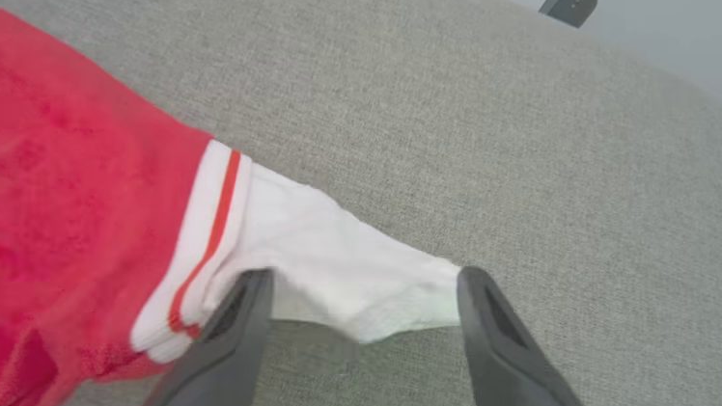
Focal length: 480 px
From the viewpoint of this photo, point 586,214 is 0.245 m away.
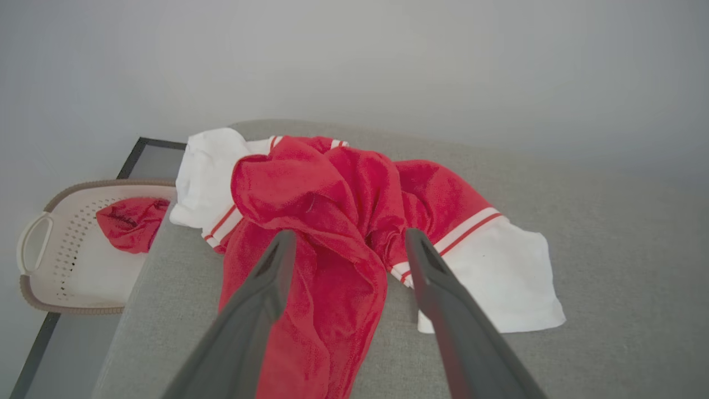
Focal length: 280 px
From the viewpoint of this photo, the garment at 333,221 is 0.223 m away.
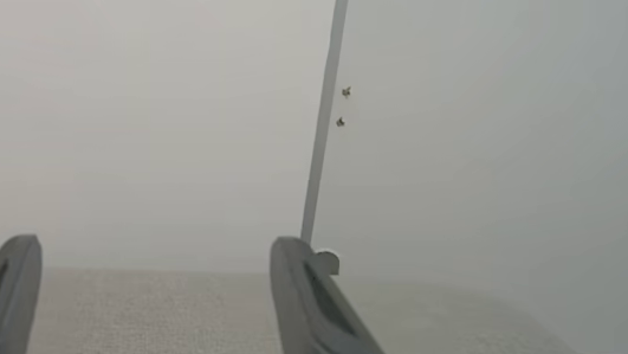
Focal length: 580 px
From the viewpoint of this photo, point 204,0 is 0.593 m away.
